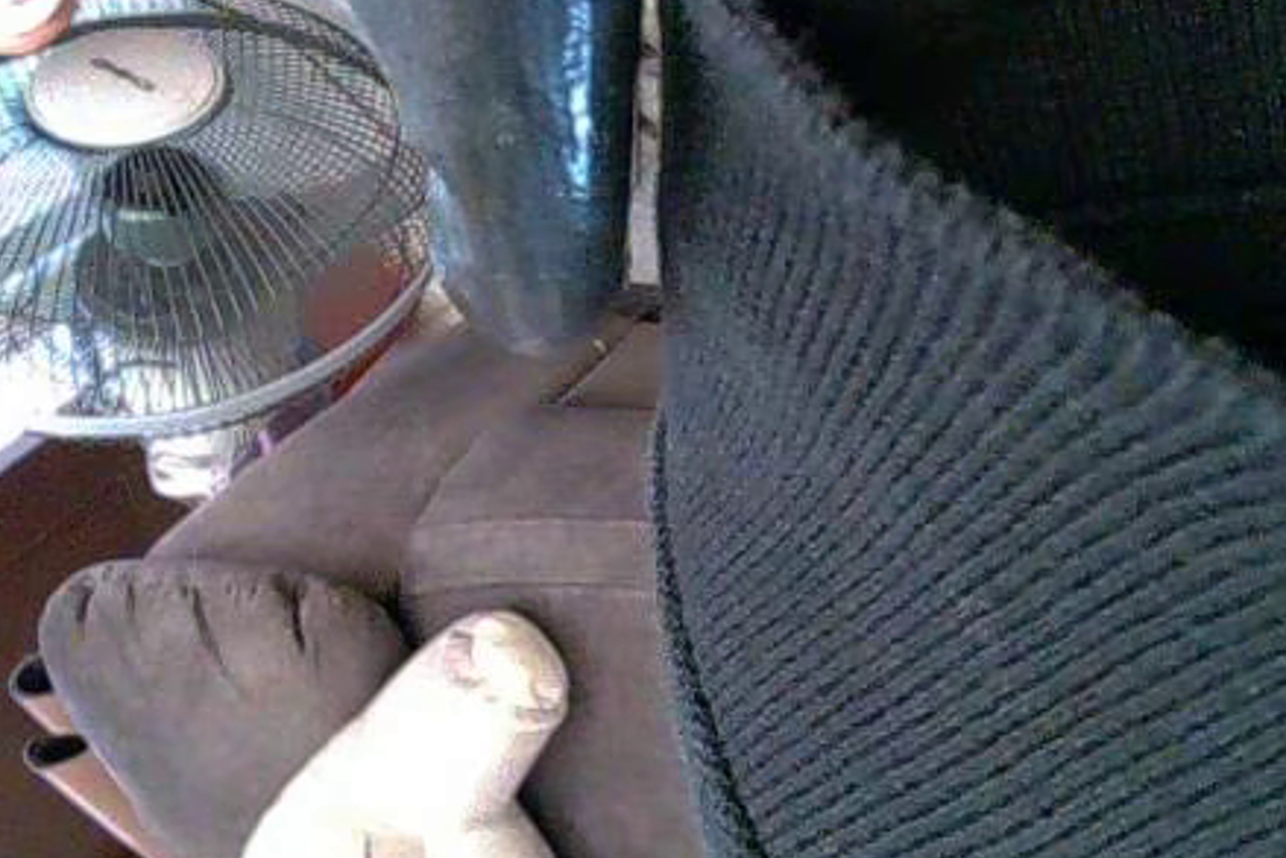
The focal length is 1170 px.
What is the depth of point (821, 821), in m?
0.073
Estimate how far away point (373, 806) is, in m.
0.544
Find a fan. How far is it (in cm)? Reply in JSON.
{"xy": [142, 229], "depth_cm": 59.6}
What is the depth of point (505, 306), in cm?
8.3
